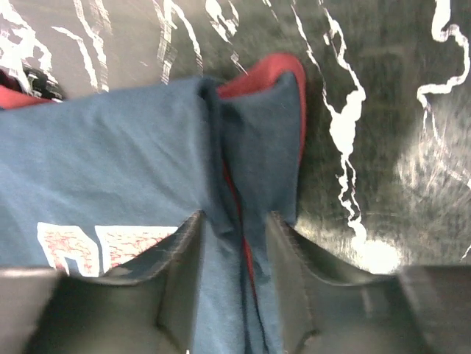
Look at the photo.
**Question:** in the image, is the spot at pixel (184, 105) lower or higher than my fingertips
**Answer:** The spot at pixel (184, 105) is higher in the image.

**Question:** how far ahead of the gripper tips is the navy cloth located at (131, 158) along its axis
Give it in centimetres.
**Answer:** Still 2.3 centimetres.

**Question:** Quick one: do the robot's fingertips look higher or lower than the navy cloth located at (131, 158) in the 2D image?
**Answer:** The robot's fingertips are lower in the 2D image.

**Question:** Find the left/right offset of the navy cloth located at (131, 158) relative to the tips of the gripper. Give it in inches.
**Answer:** About 2.1 inches to the left, I think.

